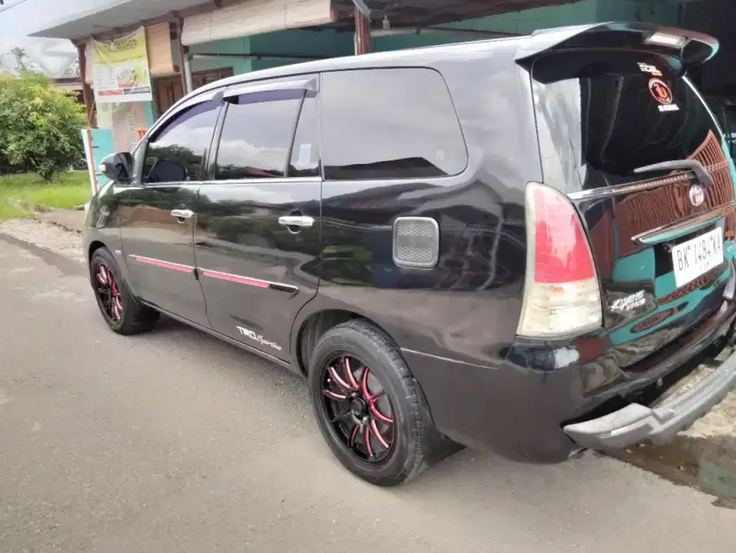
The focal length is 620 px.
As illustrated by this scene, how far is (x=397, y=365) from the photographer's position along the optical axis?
8.25ft

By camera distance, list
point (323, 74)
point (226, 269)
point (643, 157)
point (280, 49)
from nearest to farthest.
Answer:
point (643, 157), point (323, 74), point (226, 269), point (280, 49)

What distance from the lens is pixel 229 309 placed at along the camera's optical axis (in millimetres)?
3488

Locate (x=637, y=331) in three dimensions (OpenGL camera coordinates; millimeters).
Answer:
(972, -198, -2234)

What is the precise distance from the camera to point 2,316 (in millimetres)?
5648

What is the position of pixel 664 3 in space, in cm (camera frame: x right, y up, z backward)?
(342, 315, -714)

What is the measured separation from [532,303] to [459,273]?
0.98 feet

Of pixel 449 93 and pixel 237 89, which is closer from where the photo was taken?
pixel 449 93

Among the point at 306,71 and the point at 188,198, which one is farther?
the point at 188,198

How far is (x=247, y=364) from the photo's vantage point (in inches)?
169

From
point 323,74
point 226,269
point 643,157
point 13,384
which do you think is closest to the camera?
point 643,157

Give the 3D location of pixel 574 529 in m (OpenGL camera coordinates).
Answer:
(0.84, -1.02, -2.51)

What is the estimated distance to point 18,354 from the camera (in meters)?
4.67

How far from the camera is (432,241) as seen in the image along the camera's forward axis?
7.57 ft

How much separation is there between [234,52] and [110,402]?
28.3 feet

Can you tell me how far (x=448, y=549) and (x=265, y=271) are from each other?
1.52 meters

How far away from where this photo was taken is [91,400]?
12.7 feet

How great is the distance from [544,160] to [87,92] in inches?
557

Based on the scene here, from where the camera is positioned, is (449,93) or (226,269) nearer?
(449,93)

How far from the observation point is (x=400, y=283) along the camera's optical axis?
7.95ft

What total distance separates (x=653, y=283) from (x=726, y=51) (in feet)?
25.8

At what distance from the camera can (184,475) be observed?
3.00m

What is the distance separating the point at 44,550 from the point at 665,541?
8.13ft
